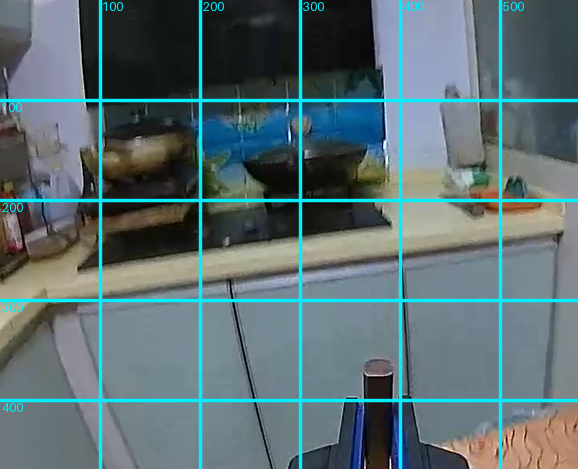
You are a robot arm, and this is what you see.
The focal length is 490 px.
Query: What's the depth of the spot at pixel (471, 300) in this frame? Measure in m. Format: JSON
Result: {"result_m": 1.040}
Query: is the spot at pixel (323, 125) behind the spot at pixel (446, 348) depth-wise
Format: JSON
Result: {"result": true}
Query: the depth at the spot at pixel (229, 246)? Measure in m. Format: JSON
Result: {"result_m": 1.073}
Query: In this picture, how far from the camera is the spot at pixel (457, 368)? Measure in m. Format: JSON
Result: {"result_m": 1.085}
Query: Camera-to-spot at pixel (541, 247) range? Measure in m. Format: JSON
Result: {"result_m": 1.010}
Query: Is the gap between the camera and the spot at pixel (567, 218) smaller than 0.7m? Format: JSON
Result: {"result": false}
